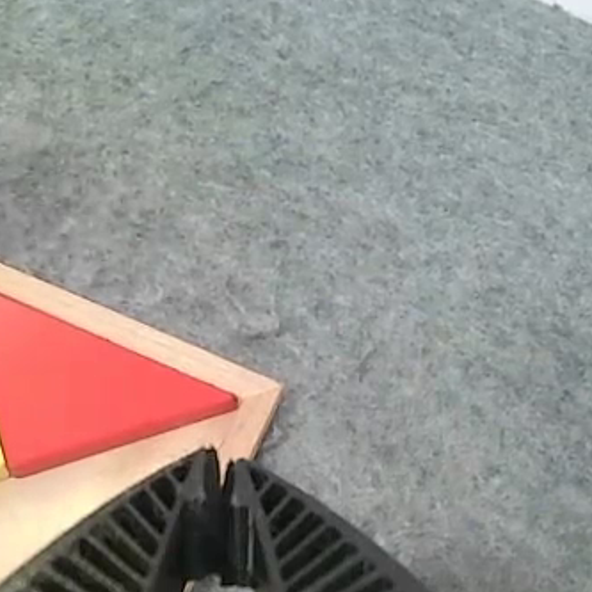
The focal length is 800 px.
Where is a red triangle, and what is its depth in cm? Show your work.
Position in the image: (73, 395)
Edges: (45, 468), (100, 339)
Size in the image = √((100 - 45)² + (468 - 339)²) = 140 px
Actual size ≈ 4.3 cm
Depth = focal length · actual size / size in the image = 800 · 4.3 / 140 = 24.6 cm
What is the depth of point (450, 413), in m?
0.262
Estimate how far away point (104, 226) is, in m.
0.283
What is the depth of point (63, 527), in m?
0.226
